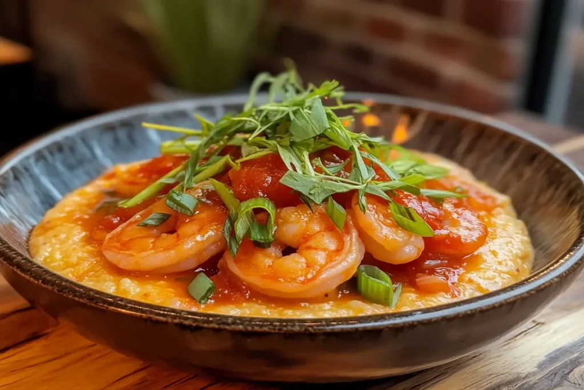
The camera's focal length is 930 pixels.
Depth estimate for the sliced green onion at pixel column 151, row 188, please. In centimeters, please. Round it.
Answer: 36 cm
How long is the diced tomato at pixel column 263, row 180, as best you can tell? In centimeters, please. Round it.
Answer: 3 cm
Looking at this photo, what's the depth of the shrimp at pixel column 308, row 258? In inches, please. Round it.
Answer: 12 in
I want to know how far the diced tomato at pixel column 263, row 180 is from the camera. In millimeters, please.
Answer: 335 mm
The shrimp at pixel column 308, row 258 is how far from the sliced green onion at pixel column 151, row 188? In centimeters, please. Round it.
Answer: 8 cm
